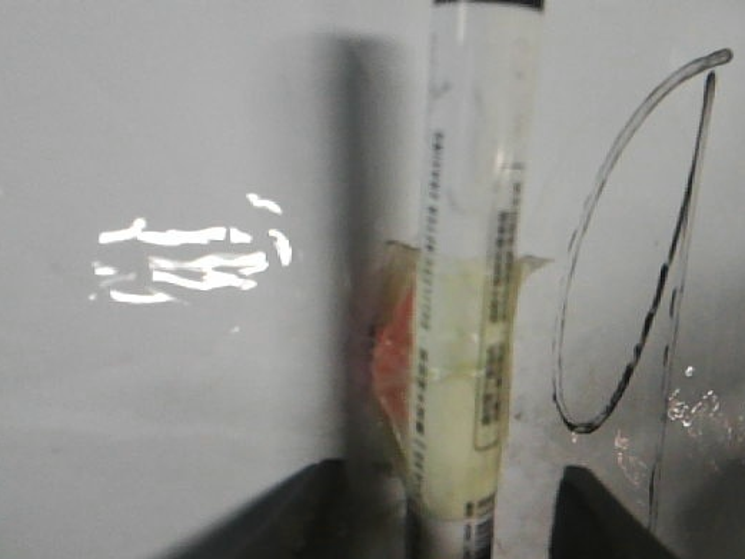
<question>pointing line of jaws within 4 centimetres of the marker at column 485, row 39
[a] Yes
[b] No</question>
<answer>[b]</answer>
